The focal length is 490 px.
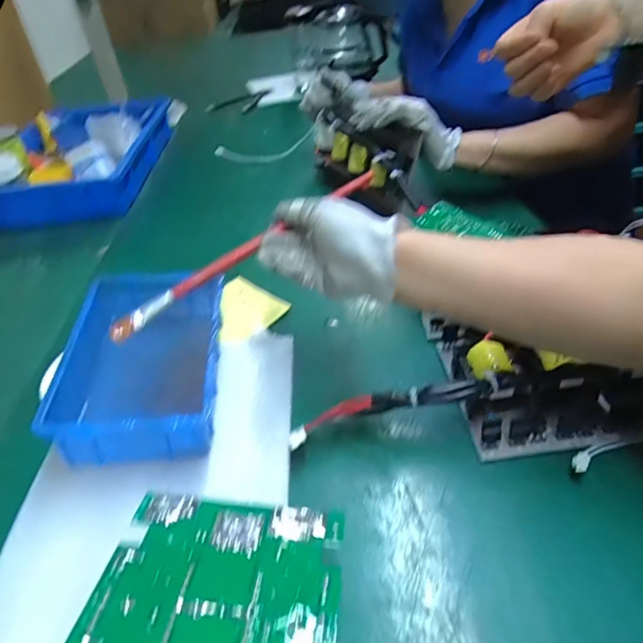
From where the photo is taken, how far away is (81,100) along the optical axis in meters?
1.293

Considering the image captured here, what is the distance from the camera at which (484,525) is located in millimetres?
369

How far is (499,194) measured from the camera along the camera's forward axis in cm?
70.9

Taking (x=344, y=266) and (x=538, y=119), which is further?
(x=538, y=119)

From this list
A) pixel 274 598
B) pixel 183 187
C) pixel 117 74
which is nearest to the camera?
pixel 274 598

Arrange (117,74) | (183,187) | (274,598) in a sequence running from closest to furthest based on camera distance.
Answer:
1. (274,598)
2. (183,187)
3. (117,74)

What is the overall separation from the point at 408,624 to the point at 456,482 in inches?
4.33

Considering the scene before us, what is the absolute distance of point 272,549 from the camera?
1.017 ft

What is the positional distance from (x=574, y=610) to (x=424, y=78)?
0.738 meters

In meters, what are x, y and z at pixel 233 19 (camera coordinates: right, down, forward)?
(-0.456, -1.571, 2.467)

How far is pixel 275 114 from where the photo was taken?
1.231 m

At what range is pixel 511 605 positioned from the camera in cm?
33.0

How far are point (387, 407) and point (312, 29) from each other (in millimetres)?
1144

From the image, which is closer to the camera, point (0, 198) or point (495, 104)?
point (495, 104)

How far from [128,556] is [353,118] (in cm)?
62.2

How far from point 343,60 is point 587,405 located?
1149mm

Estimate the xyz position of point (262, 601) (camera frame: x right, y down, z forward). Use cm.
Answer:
(-3.3, 15.6, 27.8)

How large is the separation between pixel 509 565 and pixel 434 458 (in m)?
0.093

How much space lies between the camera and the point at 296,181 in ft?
2.962

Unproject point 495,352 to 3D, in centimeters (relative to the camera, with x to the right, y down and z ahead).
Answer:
(15.2, 2.7, 42.2)

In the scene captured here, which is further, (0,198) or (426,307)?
(0,198)

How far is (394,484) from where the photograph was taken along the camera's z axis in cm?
39.8

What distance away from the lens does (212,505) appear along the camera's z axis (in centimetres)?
33.5
